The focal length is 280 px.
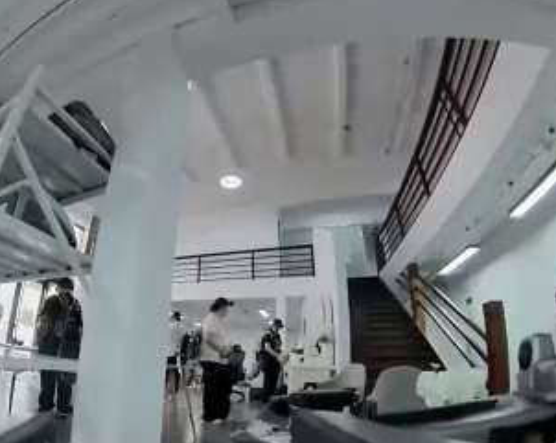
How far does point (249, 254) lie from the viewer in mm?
6872

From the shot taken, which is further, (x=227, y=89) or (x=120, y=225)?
(x=227, y=89)

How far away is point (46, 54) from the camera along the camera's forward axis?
4.446 ft

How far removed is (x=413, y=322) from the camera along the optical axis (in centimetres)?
422.1

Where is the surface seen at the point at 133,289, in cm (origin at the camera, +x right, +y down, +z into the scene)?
(-43.6, 20.3, 75.6)

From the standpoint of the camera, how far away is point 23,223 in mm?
631

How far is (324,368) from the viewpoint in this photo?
247.2 centimetres

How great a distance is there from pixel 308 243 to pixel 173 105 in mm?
6010

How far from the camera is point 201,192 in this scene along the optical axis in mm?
7572

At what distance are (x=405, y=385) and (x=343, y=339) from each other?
1156 millimetres

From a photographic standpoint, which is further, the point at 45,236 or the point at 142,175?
the point at 142,175

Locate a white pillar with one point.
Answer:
(126,348)

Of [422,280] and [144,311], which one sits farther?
[422,280]

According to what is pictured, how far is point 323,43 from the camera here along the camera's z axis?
1500 millimetres

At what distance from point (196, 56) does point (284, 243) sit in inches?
228.47

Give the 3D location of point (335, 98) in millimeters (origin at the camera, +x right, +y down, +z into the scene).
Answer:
(1252, -2507, 5936)

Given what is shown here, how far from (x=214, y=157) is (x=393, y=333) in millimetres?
5496

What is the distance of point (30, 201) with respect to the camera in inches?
28.04
